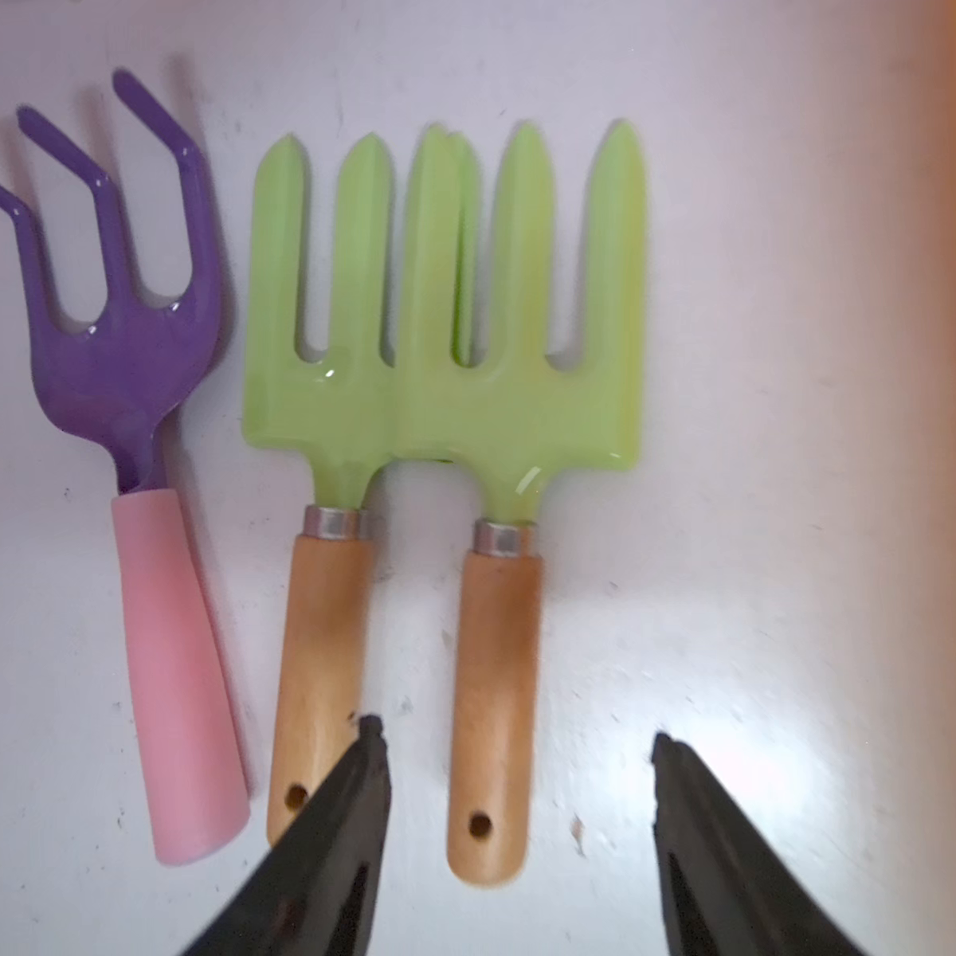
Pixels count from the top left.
how far should the hand go to the side and up or down to be in front of the green rake at <518, 414>
In inches, please.
Right 0.0 inches, then up 1.4 inches.
I'm trying to aim at the purple fork at <122, 357> — tell me the sideways and up/down shift. In inches, please.
Left 4.9 inches, then up 1.7 inches.
How far to go forward till I'm level with the green rake at <518, 414>, in inches?
About 3.0 inches.
